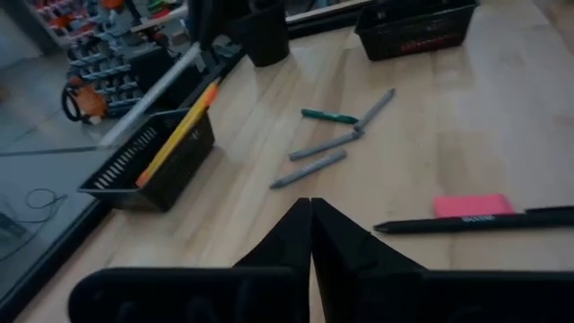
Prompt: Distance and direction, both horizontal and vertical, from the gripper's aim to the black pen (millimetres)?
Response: 164 millimeters to the right and 43 millimeters down

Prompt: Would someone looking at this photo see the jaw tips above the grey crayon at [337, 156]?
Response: No

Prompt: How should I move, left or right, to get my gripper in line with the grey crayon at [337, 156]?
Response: Right

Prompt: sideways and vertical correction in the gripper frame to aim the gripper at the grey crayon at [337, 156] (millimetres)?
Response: 40 millimeters to the right and 41 millimeters down

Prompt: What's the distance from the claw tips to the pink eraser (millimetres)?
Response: ~164 millimeters

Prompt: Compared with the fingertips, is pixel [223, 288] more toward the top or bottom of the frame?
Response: Bottom

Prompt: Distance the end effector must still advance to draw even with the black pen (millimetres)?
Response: ~70 millimeters

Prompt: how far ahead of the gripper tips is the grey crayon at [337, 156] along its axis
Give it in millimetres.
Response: ~194 millimeters

